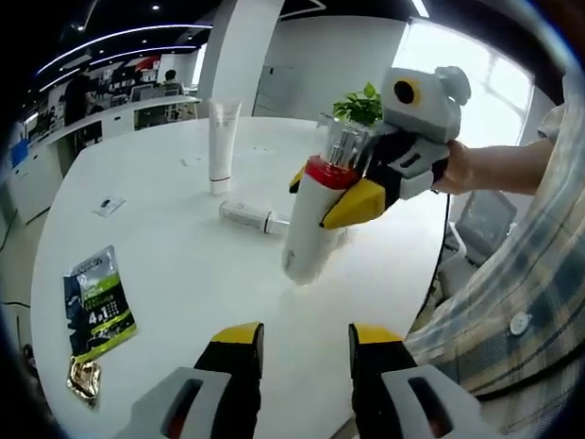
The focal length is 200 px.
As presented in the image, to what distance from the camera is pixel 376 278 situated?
0.932ft

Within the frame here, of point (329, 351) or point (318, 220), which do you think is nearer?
point (318, 220)

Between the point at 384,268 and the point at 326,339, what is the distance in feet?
0.562

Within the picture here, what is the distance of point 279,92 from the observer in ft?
9.524

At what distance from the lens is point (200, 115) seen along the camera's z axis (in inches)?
93.10

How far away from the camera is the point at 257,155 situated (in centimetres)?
57.2

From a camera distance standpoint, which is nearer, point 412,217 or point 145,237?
point 145,237

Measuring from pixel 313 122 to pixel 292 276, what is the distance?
56.26 inches

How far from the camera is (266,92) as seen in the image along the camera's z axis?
3.068 metres

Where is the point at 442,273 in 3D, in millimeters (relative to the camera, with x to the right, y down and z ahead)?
(781, 270, 800)

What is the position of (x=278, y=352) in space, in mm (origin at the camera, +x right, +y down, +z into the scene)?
(-16, 137, 174)

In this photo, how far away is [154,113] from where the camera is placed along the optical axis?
226.4 cm

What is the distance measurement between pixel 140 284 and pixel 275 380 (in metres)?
0.198

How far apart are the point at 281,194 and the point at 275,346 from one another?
0.305 m

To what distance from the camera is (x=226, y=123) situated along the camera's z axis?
0.296 metres

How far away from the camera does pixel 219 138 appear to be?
30.4cm

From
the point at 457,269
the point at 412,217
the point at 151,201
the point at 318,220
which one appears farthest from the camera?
the point at 457,269
